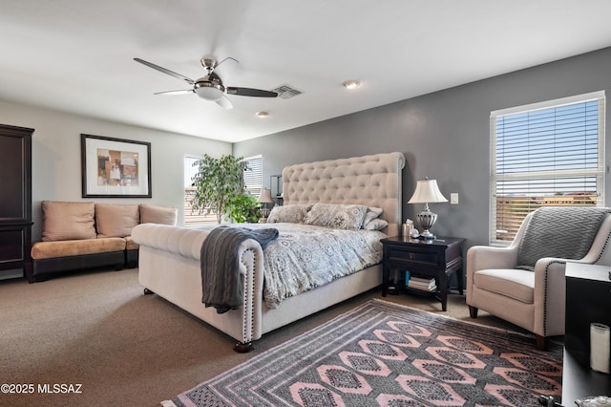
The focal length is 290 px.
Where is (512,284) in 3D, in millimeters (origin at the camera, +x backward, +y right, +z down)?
(-2223, 1587, 620)

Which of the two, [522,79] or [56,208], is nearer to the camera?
[522,79]

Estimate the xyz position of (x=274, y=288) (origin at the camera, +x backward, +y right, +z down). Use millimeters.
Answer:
(-2143, -230, 626)

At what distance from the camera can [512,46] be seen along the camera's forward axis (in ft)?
8.30

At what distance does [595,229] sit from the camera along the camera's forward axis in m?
2.29

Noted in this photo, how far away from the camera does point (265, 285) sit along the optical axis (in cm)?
211

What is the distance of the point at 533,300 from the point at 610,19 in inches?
85.5

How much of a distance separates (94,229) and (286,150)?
3.42 meters

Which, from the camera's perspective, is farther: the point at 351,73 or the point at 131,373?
the point at 351,73

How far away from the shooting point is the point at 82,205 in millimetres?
4480

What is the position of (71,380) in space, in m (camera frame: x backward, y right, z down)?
(-1.72, -1.40, 1.05)

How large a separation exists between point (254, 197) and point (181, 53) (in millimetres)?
3691

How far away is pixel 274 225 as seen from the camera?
3826mm

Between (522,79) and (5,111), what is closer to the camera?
(522,79)

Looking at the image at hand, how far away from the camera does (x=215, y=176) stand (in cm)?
573

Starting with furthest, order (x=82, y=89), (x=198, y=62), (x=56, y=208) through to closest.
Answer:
(x=56, y=208), (x=82, y=89), (x=198, y=62)

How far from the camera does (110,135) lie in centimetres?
496

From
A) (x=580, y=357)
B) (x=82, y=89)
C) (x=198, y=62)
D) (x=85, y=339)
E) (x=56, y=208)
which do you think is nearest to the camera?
(x=580, y=357)

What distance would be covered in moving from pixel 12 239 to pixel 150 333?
296cm

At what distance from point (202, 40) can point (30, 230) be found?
3.60 m

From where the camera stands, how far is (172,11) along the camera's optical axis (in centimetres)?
207

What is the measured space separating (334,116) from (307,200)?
1402mm

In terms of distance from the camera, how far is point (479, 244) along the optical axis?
3252 mm
